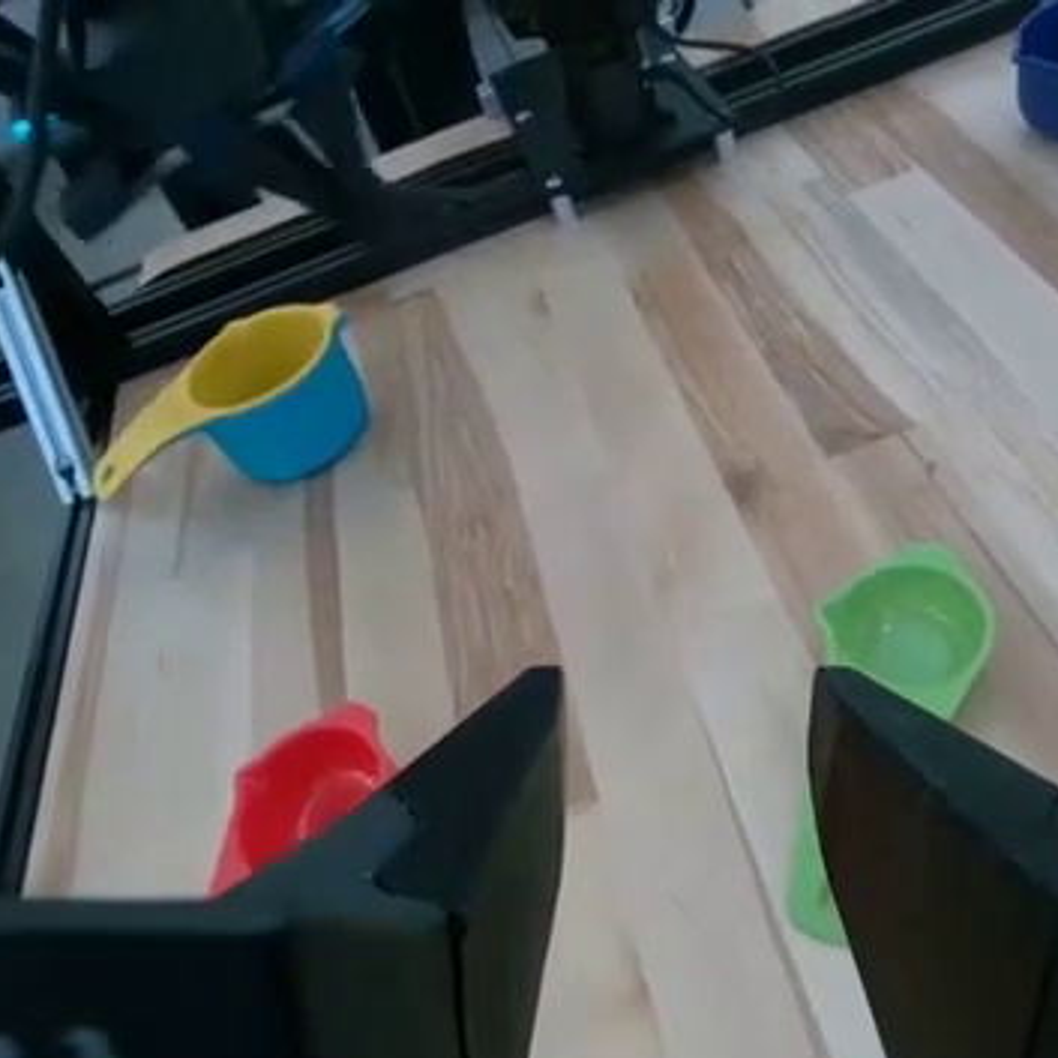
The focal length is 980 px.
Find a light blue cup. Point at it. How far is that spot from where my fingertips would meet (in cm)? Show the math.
Where the fingertips would meet: pixel (699, 713), depth ≈ 10.9 cm
Light blue cup: pixel (295, 424), depth ≈ 47.2 cm
Forward = object depth − fingertip depth = 47.2 − 10.9 = 36.3 cm
Right of the fingertips ≈ -16.1 cm
Down from the fingertips ≈ -7.8 cm
Straight-line distance = √(forward² + right² + down²) = √(36.3² + (-16.1)² + (-7.8)²) = 40.5 cm
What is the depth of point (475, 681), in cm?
38.6
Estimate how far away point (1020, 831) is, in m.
0.068
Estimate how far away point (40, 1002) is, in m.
0.034
